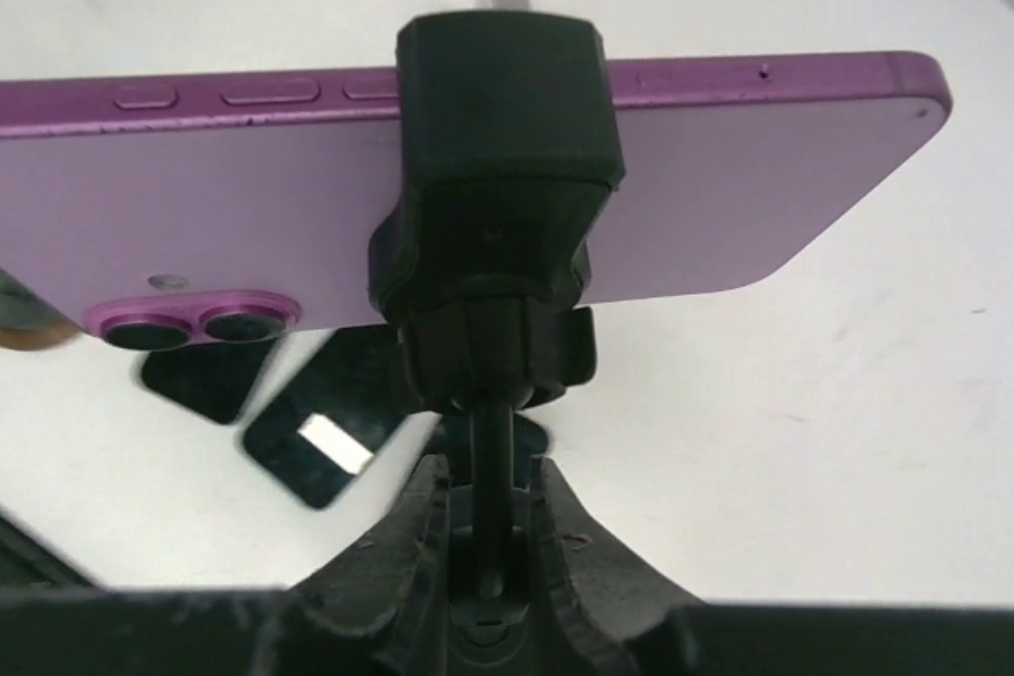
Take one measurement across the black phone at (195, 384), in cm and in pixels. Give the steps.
True span ≈ 6.6 cm
Endpoints: (147, 387), (257, 381)
Span in the image = √((257 - 147)² + (387 - 381)²) = 110 px
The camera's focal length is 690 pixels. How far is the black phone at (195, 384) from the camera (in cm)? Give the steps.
Distance = focal length · true span / span in the image = 690 · 6.6 / 110 = 41.4 cm
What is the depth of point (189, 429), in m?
0.416
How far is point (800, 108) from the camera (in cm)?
9.9
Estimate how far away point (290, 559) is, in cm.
41.7
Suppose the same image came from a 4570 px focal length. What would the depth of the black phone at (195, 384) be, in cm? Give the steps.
Distance = focal length · true span / span in the image = 4570 · 6.6 / 110 = 274.2 cm
